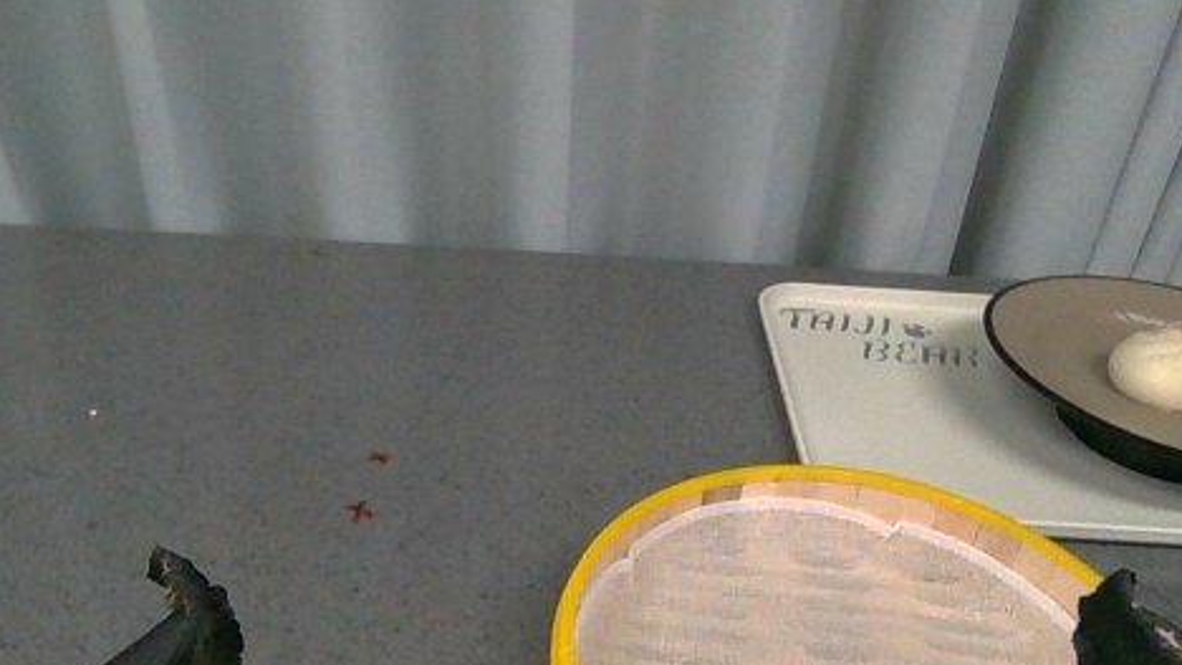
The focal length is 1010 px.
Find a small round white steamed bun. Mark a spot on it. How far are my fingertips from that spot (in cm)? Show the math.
Where the fingertips would meet: pixel (661, 597), depth: about 10.2 cm
Small round white steamed bun: pixel (1163, 367), depth: about 57.2 cm
Forward = object depth - fingertip depth = 57.2 - 10.2 = 47.0 cm
Right of the fingertips: about 33.5 cm
Down from the fingertips: about -4.5 cm
Total distance = sqrt(forward^2 + right^2 + down^2) = sqrt(47.0^2 + 33.5^2 + (-4.5)^2) = 57.9 cm
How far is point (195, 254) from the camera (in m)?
0.785
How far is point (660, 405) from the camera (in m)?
0.602
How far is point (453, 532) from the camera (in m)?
0.493
